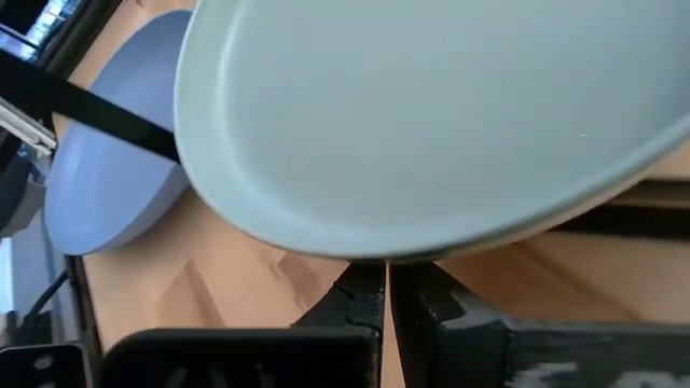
### Please determine whether pixel (334, 278) is closer to the camera than the light blue plate at (109, 174). (Y/N)
Y

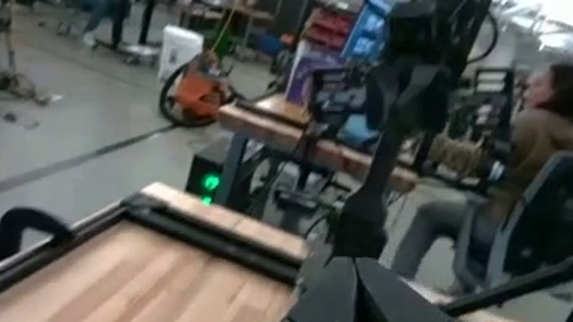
### Please determine whether pixel (115, 279) is closer to the camera than pixel (150, 220). (Y/N)
Y

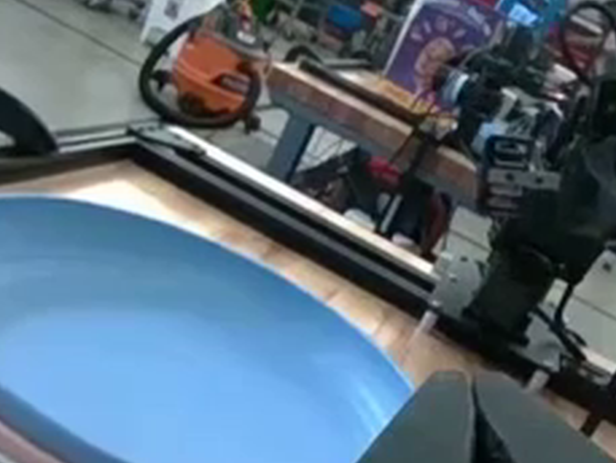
### Please determine whether pixel (329, 273) is closer to the camera than pixel (334, 391). (Y/N)
N

